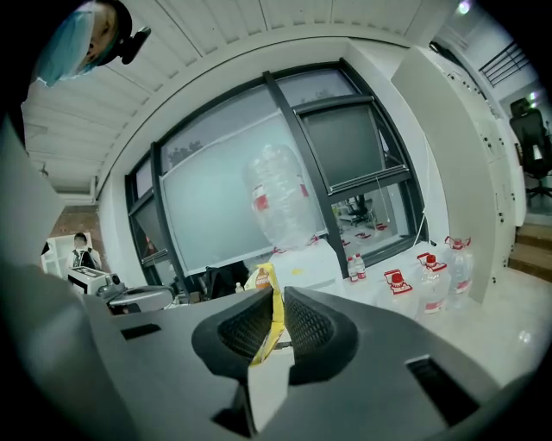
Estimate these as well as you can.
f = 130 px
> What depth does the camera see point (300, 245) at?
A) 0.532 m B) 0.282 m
A
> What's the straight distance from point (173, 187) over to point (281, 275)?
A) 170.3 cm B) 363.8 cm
A
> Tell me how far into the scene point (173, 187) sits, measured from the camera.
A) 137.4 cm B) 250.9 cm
A
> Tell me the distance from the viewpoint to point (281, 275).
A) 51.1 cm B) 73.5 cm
A
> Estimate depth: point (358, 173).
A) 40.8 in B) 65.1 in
A
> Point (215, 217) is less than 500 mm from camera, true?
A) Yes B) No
B
